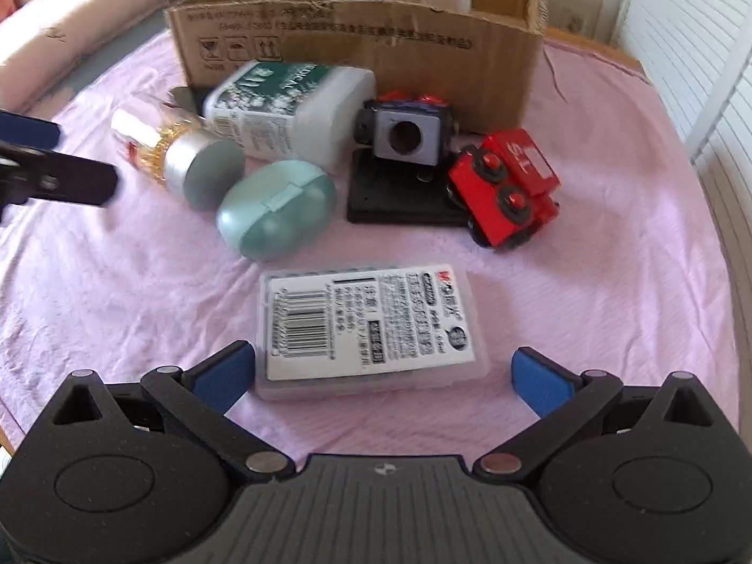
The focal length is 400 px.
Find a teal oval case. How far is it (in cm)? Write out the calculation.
Pixel: (279, 209)
Endpoints: (226, 242), (329, 177)
Span in the image = √((329 − 226)² + (242 − 177)²) = 122 px
True span ≈ 5.7 cm
Depth = focal length × true span ÷ span in the image = 400 × 5.7 ÷ 122 = 18.7 cm
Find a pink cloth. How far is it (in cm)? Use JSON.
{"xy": [105, 295], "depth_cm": 16.3}
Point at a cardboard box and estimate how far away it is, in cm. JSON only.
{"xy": [356, 44], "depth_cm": 20.7}
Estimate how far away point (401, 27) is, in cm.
19.1
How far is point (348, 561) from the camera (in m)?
0.037
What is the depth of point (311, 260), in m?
0.181
